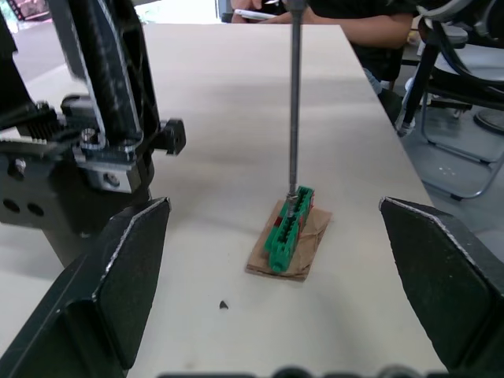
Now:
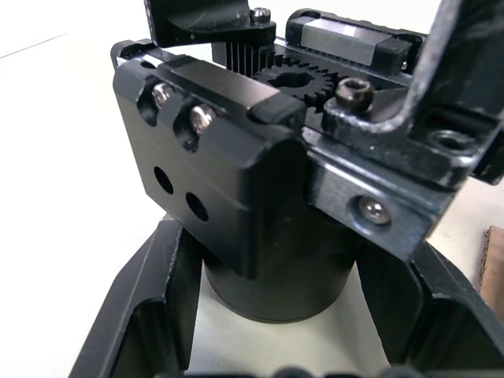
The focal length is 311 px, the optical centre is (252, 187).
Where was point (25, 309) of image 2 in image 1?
out of view
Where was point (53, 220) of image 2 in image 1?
out of view
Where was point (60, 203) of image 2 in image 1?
out of view
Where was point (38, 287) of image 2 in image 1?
out of view
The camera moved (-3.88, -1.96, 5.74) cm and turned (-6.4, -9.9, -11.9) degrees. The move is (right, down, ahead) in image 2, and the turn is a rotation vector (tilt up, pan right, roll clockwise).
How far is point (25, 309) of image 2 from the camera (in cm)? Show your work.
Same point in image 1: out of view, so can't triangulate
Depth by eye ≈ 9.0 cm
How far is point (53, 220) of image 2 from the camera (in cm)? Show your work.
Same point in image 1: out of view, so can't triangulate
Depth by eye ≈ 11.2 cm
